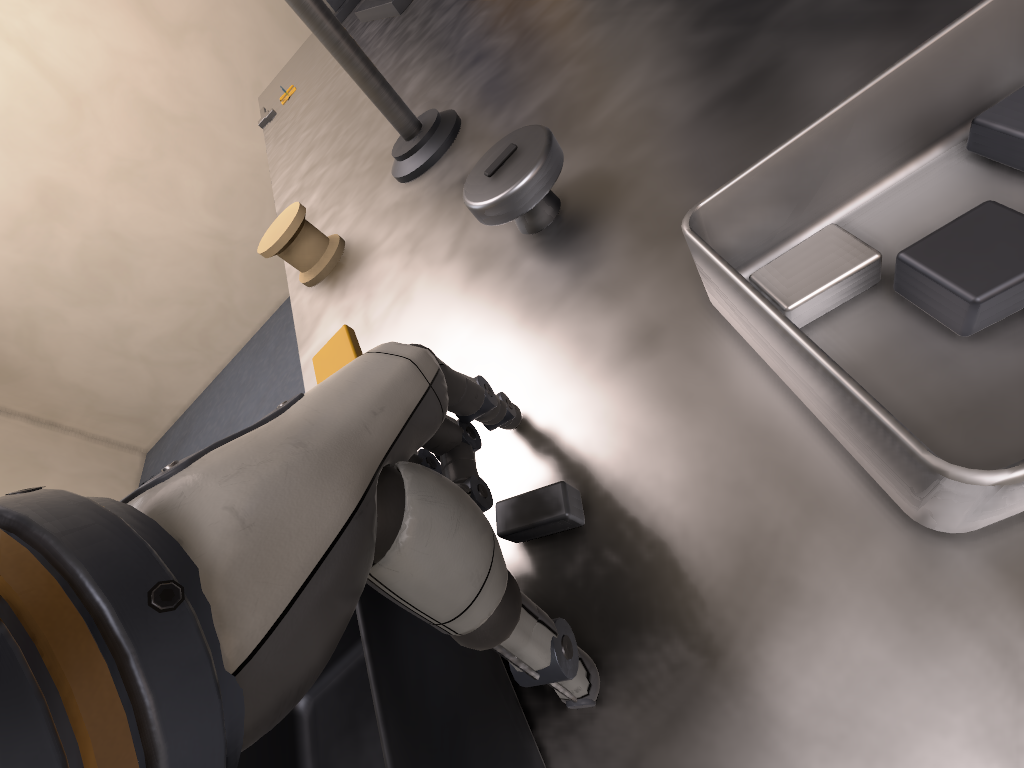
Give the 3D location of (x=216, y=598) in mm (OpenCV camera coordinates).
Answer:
(-42, 30, 61)

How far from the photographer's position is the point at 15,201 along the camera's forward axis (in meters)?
2.513

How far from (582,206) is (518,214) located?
0.047 metres

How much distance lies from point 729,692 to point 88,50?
371.9 centimetres

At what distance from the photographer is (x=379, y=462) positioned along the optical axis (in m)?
0.095

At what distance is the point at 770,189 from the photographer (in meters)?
0.161

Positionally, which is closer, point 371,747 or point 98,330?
point 371,747

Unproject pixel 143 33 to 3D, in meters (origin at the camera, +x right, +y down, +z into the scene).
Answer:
(-2.025, -1.926, 2.366)

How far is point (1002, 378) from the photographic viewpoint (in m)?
0.126

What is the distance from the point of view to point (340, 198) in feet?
1.984

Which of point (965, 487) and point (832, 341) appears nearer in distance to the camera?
point (965, 487)

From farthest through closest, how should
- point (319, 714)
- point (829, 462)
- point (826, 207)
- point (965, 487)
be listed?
point (319, 714)
point (826, 207)
point (829, 462)
point (965, 487)

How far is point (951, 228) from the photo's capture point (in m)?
0.132

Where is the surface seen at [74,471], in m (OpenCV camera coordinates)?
(-3.177, 0.635, 3.127)

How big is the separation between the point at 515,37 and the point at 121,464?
4413 millimetres

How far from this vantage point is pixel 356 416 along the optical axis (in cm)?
9.8

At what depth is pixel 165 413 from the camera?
11.695ft

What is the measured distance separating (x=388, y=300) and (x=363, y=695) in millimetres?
284

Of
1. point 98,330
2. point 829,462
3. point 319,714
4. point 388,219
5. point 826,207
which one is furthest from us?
point 98,330

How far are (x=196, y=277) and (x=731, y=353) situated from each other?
3.856m

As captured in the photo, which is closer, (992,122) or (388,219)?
(992,122)

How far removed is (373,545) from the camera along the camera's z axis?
0.086 metres

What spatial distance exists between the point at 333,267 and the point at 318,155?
475 mm
